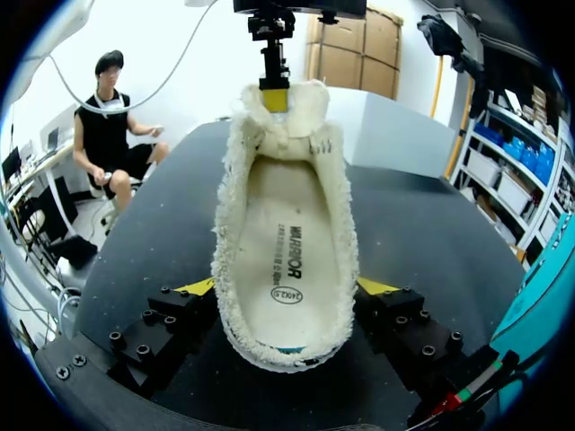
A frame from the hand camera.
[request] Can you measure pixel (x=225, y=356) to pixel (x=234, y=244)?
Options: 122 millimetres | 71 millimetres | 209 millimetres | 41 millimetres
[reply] 71 millimetres
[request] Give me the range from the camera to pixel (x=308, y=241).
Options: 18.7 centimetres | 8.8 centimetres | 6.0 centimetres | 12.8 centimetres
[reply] 12.8 centimetres
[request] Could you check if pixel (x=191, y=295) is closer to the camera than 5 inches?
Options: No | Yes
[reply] Yes
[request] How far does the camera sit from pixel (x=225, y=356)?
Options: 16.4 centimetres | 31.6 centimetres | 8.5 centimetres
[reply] 8.5 centimetres
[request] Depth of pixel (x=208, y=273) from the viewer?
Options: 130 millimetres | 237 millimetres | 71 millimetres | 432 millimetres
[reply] 130 millimetres
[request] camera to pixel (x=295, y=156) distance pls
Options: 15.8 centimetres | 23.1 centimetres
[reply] 15.8 centimetres
